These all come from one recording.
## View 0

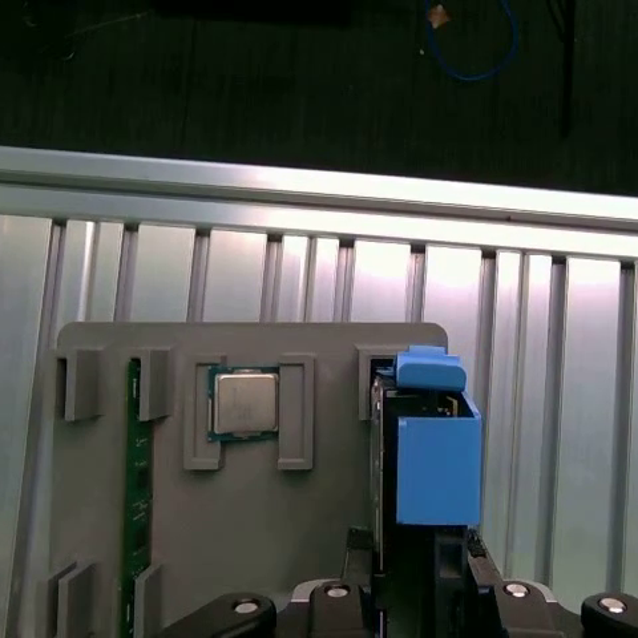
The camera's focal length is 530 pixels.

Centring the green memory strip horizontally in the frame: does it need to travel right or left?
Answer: right
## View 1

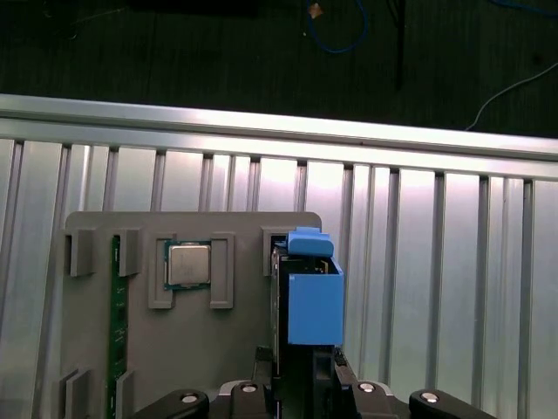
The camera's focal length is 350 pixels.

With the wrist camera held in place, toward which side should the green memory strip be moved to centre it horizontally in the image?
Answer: right
